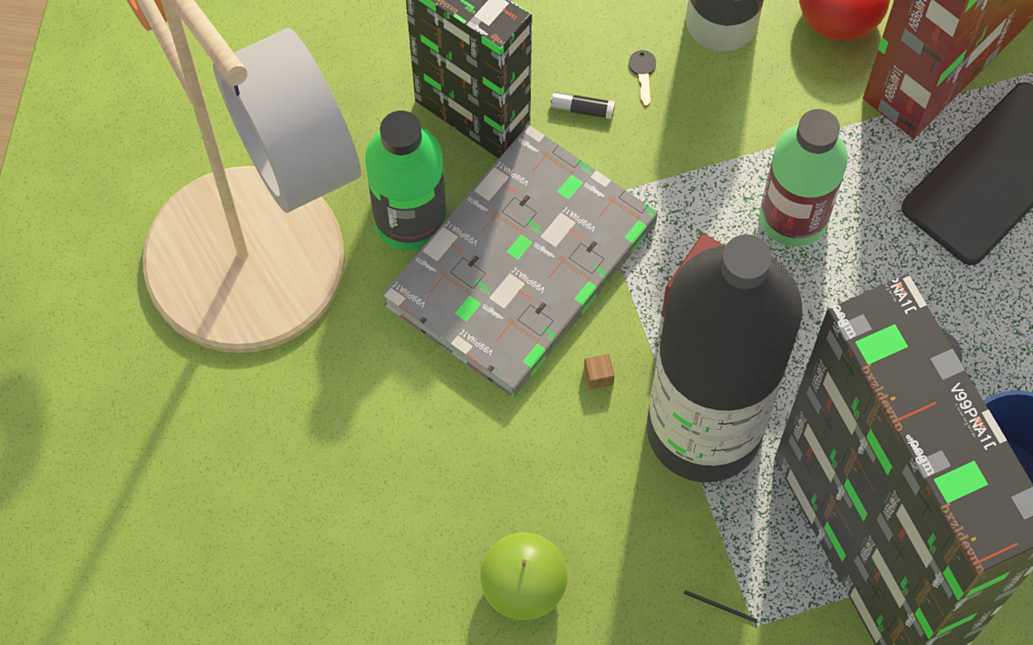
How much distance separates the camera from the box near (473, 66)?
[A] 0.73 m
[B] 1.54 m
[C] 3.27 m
B

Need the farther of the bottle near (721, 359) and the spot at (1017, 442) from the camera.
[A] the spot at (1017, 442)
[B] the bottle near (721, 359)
A

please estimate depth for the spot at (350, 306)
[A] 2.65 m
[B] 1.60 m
B

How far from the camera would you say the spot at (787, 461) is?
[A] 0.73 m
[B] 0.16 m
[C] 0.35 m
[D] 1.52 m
D

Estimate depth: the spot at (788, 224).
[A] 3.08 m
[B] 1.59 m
B

